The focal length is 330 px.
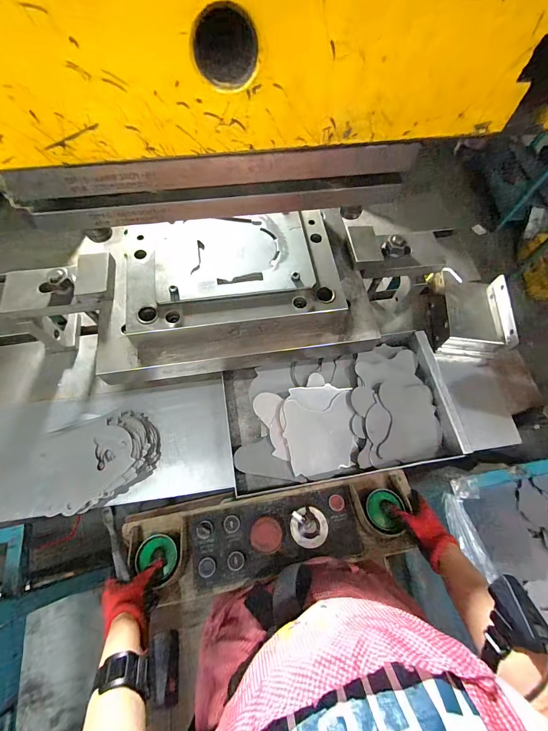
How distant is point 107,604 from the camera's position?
0.485 m

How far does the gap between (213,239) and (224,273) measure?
69 mm

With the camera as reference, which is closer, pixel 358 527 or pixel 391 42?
pixel 391 42

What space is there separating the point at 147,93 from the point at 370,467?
545mm

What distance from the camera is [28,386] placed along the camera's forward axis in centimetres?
62.2

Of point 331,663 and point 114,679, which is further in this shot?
point 114,679

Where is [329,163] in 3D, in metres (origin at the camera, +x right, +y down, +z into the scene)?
(0.045, -0.163, 0.263)

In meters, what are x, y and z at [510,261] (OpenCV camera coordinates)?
(1.532, -0.673, 2.105)

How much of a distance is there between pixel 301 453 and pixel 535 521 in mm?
931

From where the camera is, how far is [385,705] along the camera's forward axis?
8.40 inches

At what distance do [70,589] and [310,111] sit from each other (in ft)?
3.273

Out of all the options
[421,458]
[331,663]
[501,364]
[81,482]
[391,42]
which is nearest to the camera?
[391,42]

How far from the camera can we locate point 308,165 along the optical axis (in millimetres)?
260

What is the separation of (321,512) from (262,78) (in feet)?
2.077

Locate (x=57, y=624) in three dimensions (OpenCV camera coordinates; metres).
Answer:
(-0.754, 0.904, 1.135)

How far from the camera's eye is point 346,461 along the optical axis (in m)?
0.552

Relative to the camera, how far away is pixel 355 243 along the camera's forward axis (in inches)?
22.05

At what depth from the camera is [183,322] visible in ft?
1.525

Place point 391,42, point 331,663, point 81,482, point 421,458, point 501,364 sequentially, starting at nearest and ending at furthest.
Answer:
point 391,42, point 331,663, point 81,482, point 421,458, point 501,364

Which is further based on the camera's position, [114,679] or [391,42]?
[114,679]

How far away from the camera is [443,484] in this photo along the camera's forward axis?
93.8 cm

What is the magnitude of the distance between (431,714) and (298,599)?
0.645 feet

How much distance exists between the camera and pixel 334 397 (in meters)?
0.555
